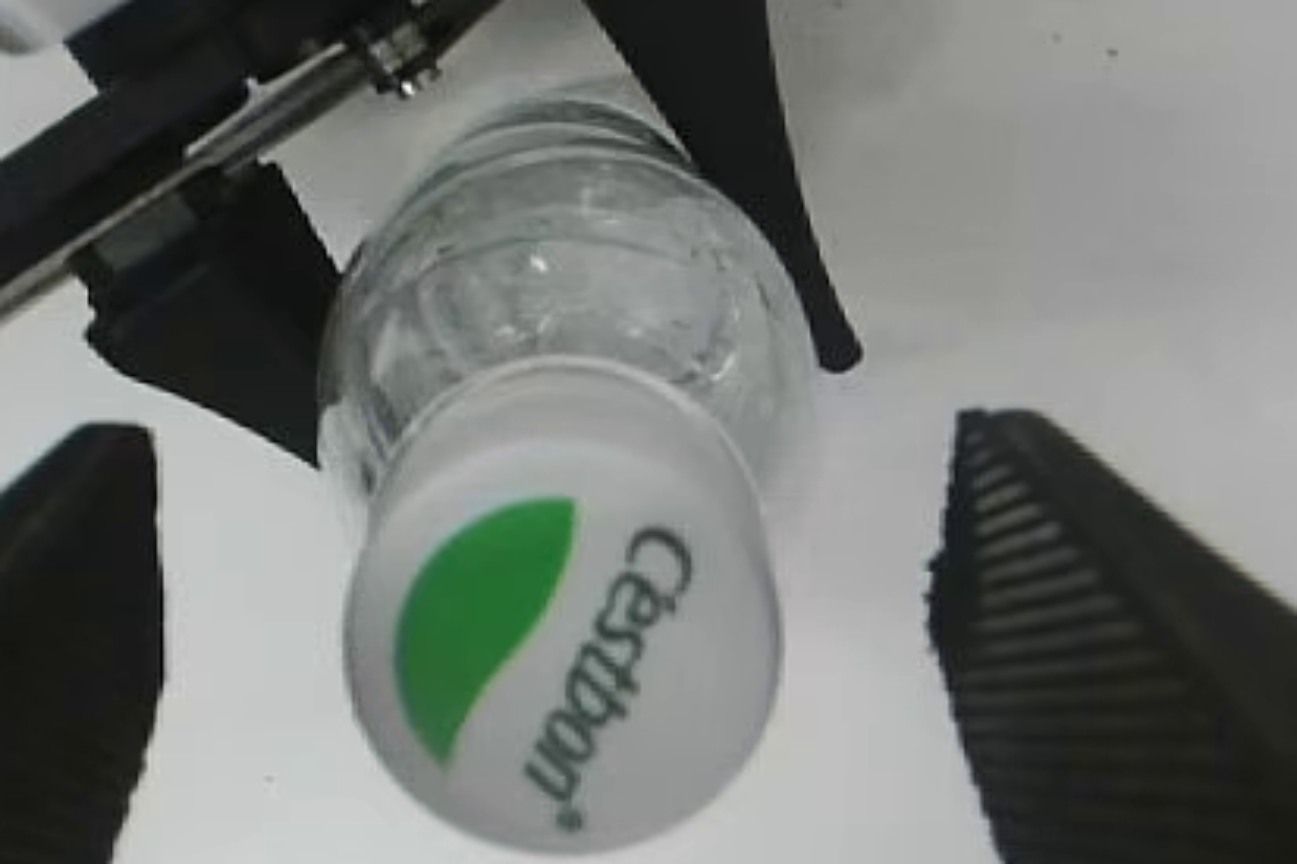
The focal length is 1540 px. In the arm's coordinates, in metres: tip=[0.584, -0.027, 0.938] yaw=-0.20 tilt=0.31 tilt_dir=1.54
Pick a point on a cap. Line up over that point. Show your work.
Cap: at (563, 648)
Where the gripper would land: (558, 535)
Error right in the picture ≈ 0.001 m
Error up in the picture ≈ -0.003 m
Picture right, in the arm's axes = (cos(yaw), sin(yaw)) = (cos(-0.20), sin(-0.20)) = (0.980, -0.199)
Picture up, in the arm's axes = (-sin(yaw), cos(yaw)) = (0.199, 0.980)
Move = error right × picture right + error up × picture up = 0.001 × (0.980, -0.199) + (-0.003) × (0.199, 0.980) = (0.000, -0.003) m
New position = tip + move = (0.584, -0.027) + (0.000, -0.003) = (0.584, -0.030) m
Distance to move = √(0.000² + (-0.003)²) = 0.003 m
Lined up before the move (within 0.02 m)? 0.003 < 0.02, so yes
